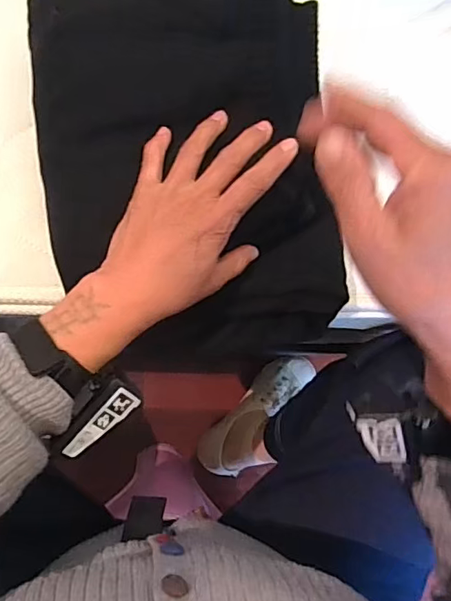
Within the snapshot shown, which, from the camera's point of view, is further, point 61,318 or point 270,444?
point 270,444

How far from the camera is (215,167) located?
14.29 inches

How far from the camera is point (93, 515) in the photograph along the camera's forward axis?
0.578m

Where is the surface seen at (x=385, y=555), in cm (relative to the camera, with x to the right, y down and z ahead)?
(14.9, 23.9, 48.0)

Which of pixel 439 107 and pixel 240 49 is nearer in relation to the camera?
pixel 240 49

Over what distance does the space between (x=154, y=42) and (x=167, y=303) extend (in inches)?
7.64

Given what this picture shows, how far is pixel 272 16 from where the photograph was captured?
0.368 m

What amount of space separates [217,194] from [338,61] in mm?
262

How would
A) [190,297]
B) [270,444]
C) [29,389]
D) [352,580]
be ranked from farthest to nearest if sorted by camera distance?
1. [270,444]
2. [352,580]
3. [190,297]
4. [29,389]

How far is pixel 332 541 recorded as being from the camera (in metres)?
0.497

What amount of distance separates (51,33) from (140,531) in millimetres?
400

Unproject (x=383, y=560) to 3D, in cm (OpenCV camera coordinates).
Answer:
(14.7, 24.5, 48.0)

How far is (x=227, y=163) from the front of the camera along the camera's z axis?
0.364m

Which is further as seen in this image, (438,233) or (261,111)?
(261,111)

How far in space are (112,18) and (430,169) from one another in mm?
269

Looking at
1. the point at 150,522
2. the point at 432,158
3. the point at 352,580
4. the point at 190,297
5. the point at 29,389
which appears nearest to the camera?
the point at 432,158

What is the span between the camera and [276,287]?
0.429 meters

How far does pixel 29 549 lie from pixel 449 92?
65.7 cm

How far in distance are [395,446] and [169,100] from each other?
286 millimetres

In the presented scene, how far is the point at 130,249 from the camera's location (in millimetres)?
348

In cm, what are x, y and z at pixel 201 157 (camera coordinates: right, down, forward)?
(-1.8, -10.3, 37.1)

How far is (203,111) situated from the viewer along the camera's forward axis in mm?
387

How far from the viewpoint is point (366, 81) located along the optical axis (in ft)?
1.761
